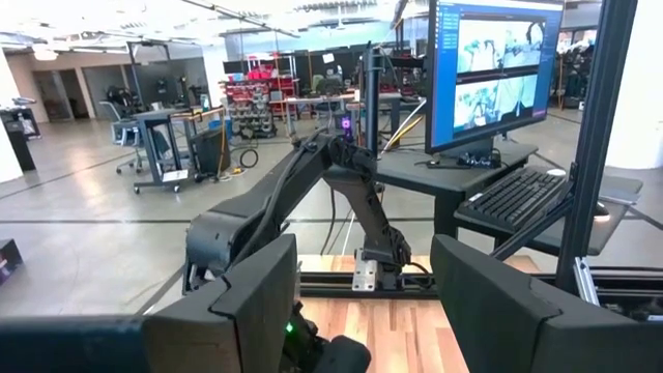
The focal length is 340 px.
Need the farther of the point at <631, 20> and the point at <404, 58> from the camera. the point at <404, 58>
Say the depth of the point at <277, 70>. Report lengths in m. 5.49 metres
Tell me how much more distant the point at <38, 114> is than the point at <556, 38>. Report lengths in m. 4.50 metres
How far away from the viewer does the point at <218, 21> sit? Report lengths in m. 5.15 metres
